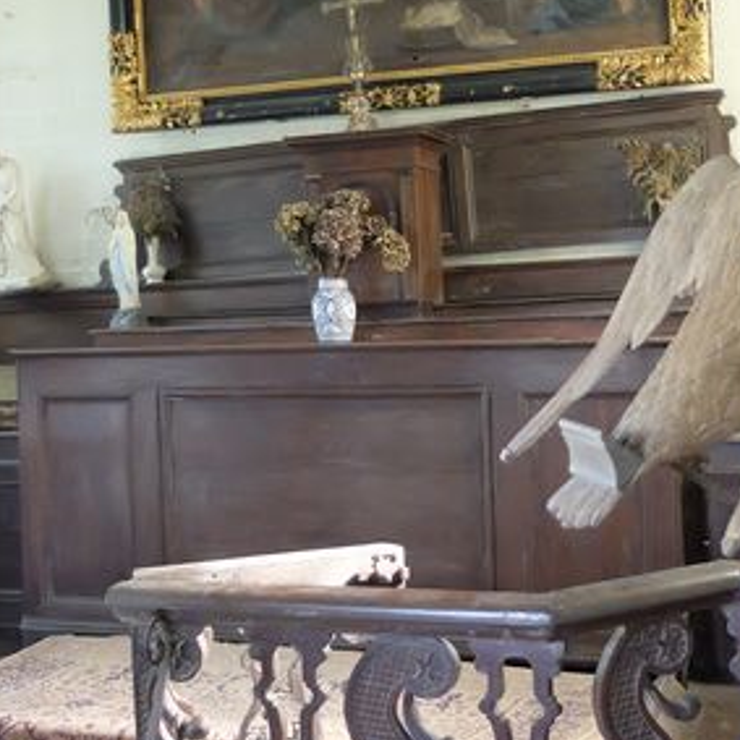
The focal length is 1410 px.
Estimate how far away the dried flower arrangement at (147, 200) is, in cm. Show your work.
Edges: (142, 172), (160, 239)
Real size ≈ 32.1 cm
Size in the image = √((160 − 142)² + (239 − 172)²) = 69 px
Distance from the camera = focal length × real size / size in the image = 1410 × 32.1 / 69 = 656.0 cm
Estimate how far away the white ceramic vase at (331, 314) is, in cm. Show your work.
Edges: (332, 275), (332, 345)
Real size ≈ 26.9 cm
Size in the image = 345 − 275 = 70 px
Distance from the camera = focal length × real size / size in the image = 1410 × 26.9 / 70 = 541.8 cm
